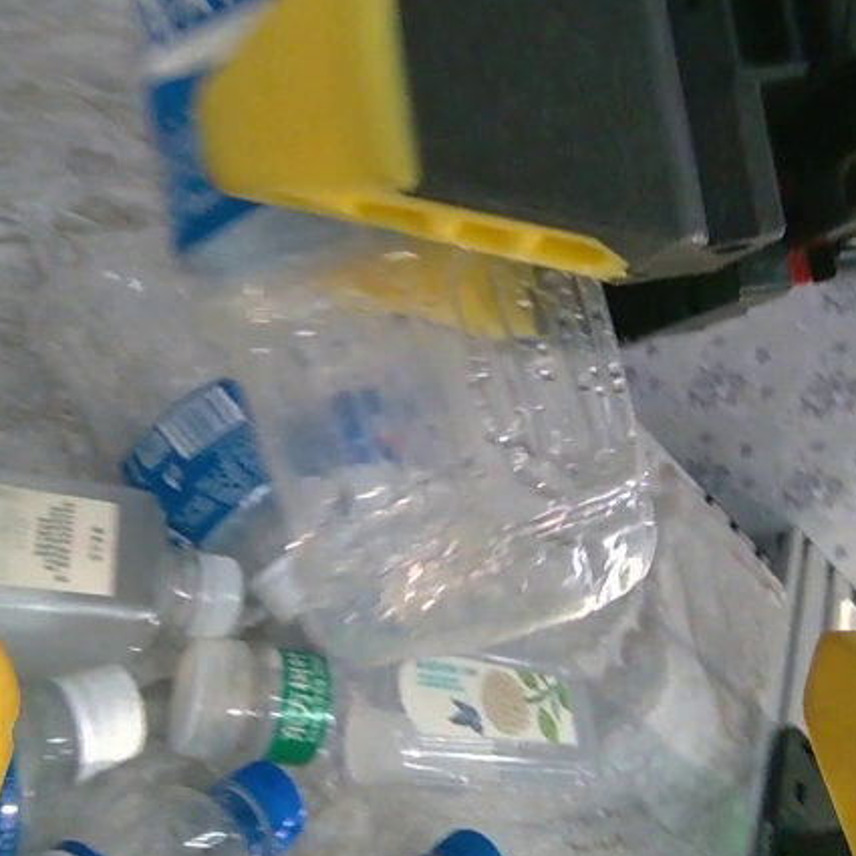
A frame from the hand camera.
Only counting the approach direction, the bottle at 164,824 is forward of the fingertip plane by 10.7 centimetres.
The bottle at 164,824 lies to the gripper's left.
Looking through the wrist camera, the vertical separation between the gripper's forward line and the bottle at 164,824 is 17.9 centimetres down.
